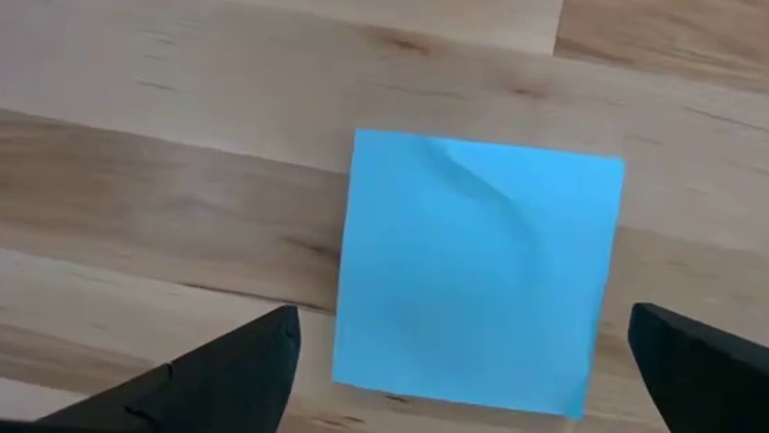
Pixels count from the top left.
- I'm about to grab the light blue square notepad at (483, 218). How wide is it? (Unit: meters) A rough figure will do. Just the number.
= 0.08
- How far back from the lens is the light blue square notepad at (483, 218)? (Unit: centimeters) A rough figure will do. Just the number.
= 13
